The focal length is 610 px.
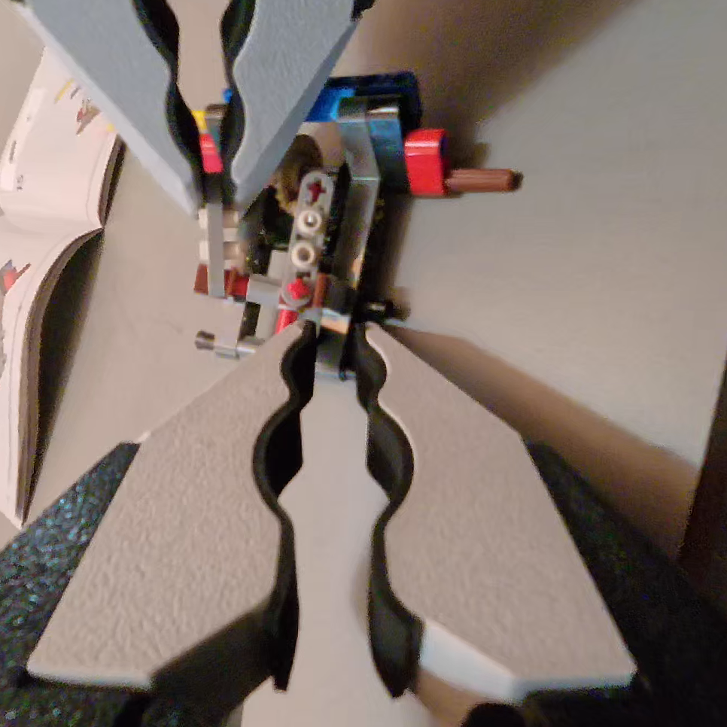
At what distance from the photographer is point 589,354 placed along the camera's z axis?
0.405 ft

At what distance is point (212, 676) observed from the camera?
0.212 ft

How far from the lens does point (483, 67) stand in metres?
0.152

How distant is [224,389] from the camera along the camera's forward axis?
10.8 centimetres

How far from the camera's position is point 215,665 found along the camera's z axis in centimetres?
6.4

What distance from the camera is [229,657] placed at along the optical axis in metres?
0.066

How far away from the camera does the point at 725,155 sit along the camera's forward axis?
0.116 m

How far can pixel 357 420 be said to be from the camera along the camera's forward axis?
154 mm

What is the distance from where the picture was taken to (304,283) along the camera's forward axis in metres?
0.143
